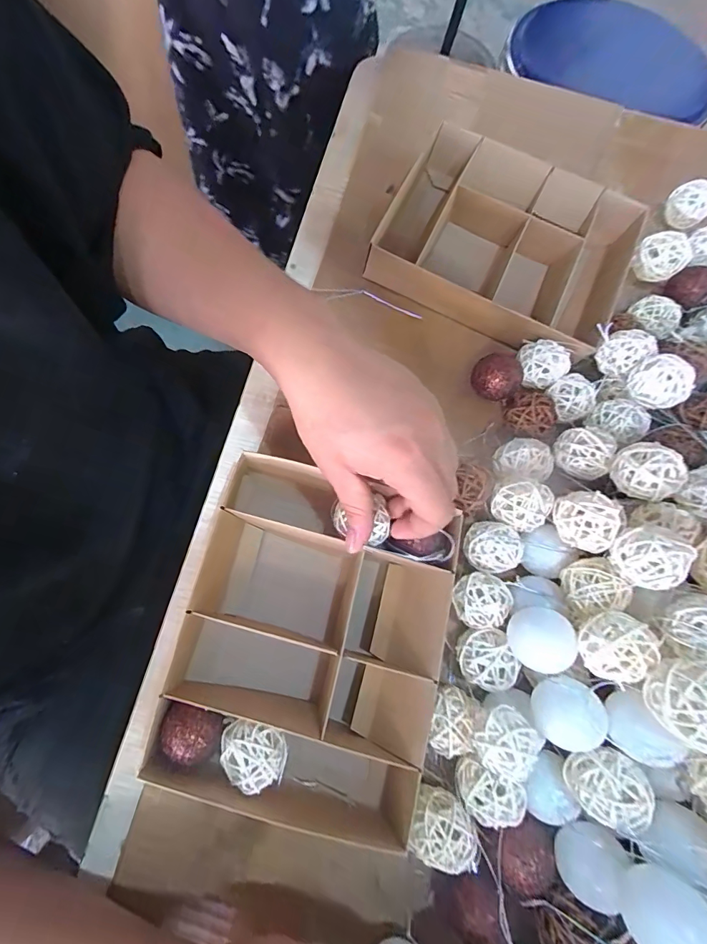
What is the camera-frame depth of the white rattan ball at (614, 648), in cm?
24.8
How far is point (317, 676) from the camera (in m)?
0.270
